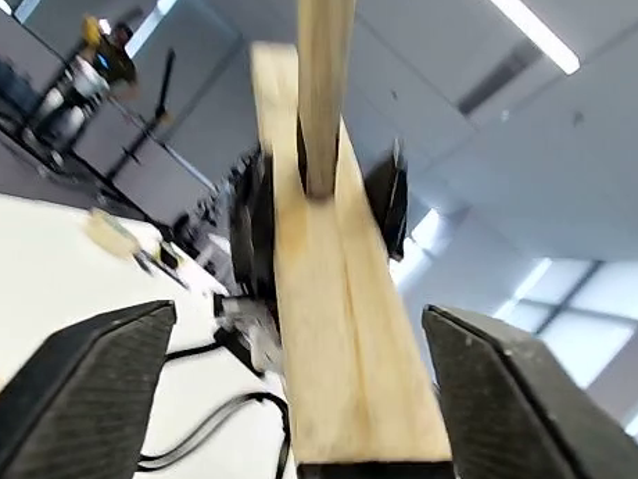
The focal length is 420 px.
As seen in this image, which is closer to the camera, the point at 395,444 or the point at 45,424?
the point at 45,424

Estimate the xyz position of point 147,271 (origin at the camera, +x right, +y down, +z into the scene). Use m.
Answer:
(-0.413, 0.078, 1.001)

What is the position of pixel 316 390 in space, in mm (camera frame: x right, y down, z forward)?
(-1, 46, 123)

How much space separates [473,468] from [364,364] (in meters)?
0.060

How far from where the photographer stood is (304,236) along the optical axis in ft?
0.536

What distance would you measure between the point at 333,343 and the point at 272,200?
0.232ft

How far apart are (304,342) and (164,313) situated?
55mm

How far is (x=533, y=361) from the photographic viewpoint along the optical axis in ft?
0.206

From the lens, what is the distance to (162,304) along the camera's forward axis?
94 mm

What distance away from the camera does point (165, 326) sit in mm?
92

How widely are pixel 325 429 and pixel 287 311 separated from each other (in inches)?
1.69

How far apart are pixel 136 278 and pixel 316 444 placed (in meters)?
0.897

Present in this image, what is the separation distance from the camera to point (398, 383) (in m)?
0.124

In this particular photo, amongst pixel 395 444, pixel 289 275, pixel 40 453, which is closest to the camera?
pixel 40 453

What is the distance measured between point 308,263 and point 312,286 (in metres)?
0.011

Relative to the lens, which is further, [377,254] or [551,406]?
[377,254]

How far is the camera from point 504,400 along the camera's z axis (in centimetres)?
6.1

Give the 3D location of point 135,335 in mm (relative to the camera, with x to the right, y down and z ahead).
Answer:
(-36, 19, 79)

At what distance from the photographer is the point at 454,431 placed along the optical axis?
0.079 metres

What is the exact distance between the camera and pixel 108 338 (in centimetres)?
7.0

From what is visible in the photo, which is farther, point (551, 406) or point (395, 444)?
point (395, 444)

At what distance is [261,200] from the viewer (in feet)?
0.586

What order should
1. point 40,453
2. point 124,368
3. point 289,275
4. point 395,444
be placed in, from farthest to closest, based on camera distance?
point 289,275
point 395,444
point 124,368
point 40,453
